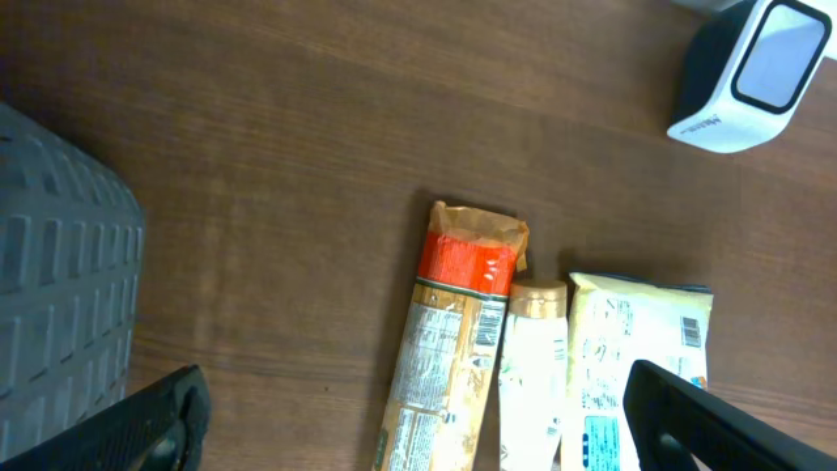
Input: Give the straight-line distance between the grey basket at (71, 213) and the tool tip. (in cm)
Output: Around 18.5cm, I'd say.
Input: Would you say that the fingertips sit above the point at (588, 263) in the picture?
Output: No.
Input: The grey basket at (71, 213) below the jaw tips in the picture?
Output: No.
